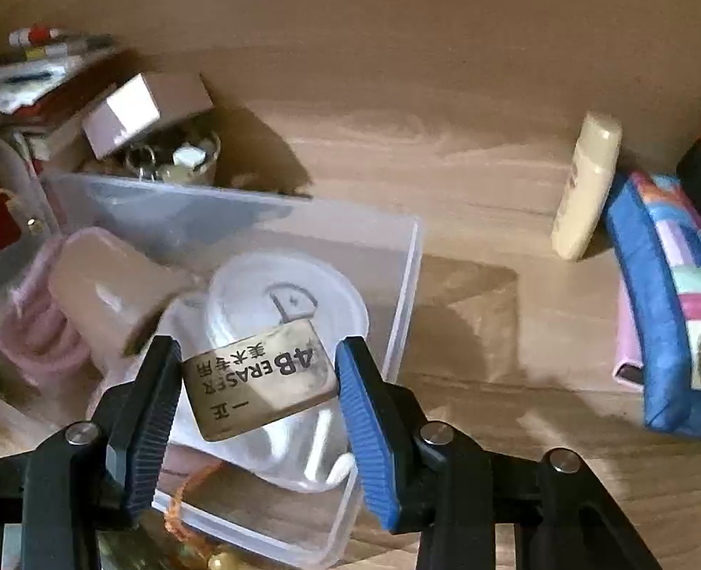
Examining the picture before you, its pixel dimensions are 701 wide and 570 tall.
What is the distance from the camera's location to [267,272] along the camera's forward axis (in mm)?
175

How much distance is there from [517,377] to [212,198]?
195 mm

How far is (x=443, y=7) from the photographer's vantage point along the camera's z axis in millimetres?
235

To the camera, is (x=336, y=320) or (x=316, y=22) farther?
(x=316, y=22)

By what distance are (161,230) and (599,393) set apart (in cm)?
28.4

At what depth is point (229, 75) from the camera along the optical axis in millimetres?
292

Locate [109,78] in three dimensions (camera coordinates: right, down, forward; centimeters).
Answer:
(-18.4, -16.1, 28.0)

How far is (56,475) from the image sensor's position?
5.6 cm

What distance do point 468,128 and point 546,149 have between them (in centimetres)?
6.1

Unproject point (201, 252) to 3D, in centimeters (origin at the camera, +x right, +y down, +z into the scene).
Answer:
(-9.2, -2.0, 26.2)

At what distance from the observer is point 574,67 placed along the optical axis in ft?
0.791

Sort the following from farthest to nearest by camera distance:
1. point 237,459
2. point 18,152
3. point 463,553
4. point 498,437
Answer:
point 18,152, point 498,437, point 237,459, point 463,553

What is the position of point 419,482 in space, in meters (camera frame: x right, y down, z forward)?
(0.014, 0.035, 0.073)

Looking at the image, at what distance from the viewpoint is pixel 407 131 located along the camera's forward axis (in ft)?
0.994

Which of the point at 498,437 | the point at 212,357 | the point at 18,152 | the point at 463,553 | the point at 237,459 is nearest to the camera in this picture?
the point at 463,553

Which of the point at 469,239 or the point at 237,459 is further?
the point at 469,239

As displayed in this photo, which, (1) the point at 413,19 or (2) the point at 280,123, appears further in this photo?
(2) the point at 280,123

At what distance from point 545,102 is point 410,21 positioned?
0.107 m

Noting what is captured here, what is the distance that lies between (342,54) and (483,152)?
0.399 ft

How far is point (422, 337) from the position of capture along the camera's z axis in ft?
0.827

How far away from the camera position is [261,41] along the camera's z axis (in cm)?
27.0

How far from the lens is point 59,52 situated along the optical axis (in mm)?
239

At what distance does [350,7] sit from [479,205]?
17.3 cm
